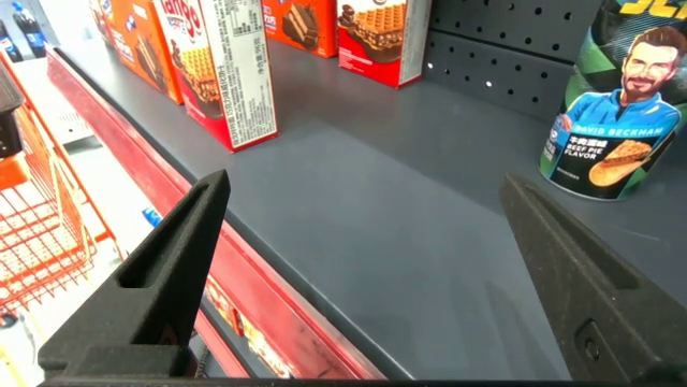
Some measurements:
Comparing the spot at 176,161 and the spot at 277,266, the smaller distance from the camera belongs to the spot at 277,266.
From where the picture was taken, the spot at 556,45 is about 325 millimetres away.
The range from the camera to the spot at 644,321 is 69 millimetres.
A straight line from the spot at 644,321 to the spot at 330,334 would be 139 millimetres long.
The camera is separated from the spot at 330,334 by 182 millimetres.
